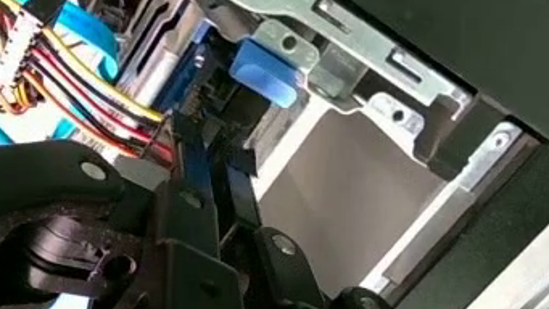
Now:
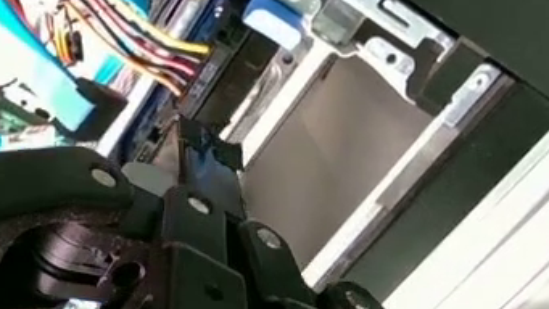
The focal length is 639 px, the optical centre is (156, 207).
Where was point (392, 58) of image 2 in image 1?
[398, 115]
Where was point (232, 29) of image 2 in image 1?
[216, 84]
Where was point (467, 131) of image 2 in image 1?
[485, 196]
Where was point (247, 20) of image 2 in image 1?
[234, 74]
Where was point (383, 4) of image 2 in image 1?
[393, 57]
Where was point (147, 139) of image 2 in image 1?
hidden
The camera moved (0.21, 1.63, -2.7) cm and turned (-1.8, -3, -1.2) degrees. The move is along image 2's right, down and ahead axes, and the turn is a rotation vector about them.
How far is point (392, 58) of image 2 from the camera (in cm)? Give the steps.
Match in image 1: (398, 115)
Lens distortion: small
With the camera's turn undone = (398, 115) rotated by (1.8, 3, 1.2) degrees = (441, 98)
Parallax in x = 441 − 392 = 49 px
Pixels from centre = 441 − 156 = 285 px
Depth = (focal length × move right − pixels from centre × move ahead) ÷ parallax = (639 × 0.21 − 285 × (-2.7)) ÷ 49 = (134.19 − (-769.5)) ÷ 49 = 903.69 ÷ 49 = 18.4 cm
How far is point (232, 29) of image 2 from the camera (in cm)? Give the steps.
Match in image 1: (216, 84)
Lens distortion: small
With the camera's turn undone = (216, 84) rotated by (1.8, 3, 1.2) degrees = (253, 64)
Parallax in y = 64 − 29 = 35 px
Pixels from centre = 64 − 207 = -143 px
Depth = (focal length × move down − pixels from centre × move ahead) ÷ parallax = (639 × 1.63 − (-143) × (-2.7)) ÷ 35 = (1041.57 − 386.1) ÷ 35 = 655.47 ÷ 35 = 18.7 cm
